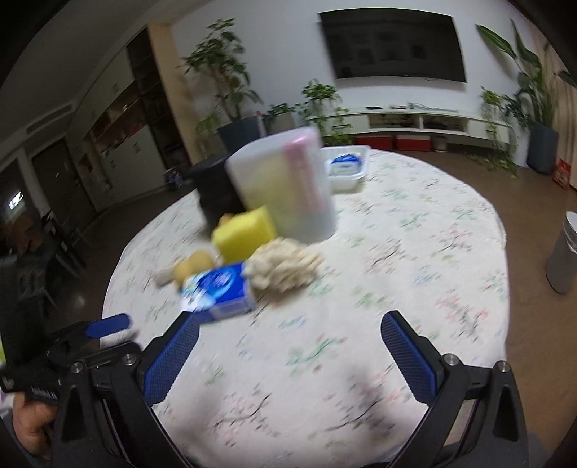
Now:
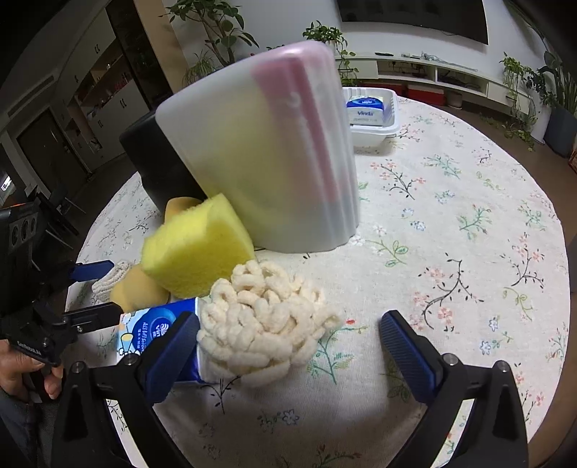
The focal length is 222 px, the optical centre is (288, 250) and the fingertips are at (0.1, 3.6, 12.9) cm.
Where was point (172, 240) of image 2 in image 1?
[234, 228]
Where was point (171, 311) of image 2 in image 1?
[228, 268]
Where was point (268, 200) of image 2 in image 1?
[286, 211]
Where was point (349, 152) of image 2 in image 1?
[326, 188]
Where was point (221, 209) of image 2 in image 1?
[264, 212]
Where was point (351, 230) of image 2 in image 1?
[329, 230]
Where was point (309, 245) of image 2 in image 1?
[307, 238]
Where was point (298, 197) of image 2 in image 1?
[301, 209]
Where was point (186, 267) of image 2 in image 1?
[240, 243]
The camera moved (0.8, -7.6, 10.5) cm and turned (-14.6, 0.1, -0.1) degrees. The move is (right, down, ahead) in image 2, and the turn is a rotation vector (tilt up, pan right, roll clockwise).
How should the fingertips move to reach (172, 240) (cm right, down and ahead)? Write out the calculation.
Match in image 1: (234, 228)
Lens distortion: large, but it mostly cancels out here
Corrected for the turn = (234, 228) rotated by (14.6, -0.1, 0.1) degrees = (230, 168)
Parallax in y = 168 - 240 = -72 px
Pixels from centre = 168 - 250 = -82 px
Depth = (focal length * move down - pixels from centre * move ahead) / parallax = (222 * (-7.6) - (-82) * 10.5) / (-72) = (-1687.2 - (-861)) / (-72) = -826.2 / (-72) = 11.5 cm
Right of the camera ~ -6.7 cm
Down from the camera ~ -0.6 cm
Offset = (right, down, depth) - fingertips = (-6.7, -0.6, 11.5) - (0.1, 3.6, 12.9) = (-6.8, -4.2, -1.4) cm
Between the fingers? no
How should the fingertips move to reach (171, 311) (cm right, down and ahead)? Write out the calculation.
Match in image 1: (228, 268)
Lens distortion: too large to triangulate
Estimated depth ~ 11.8 cm
Right of the camera ~ -7.2 cm
Down from the camera ~ 3.7 cm
Offset = (right, down, depth) - fingertips = (-7.2, 3.7, 11.8) - (0.1, 3.6, 12.9) = (-7.3, 0.1, -1.1) cm
Between the fingers? no
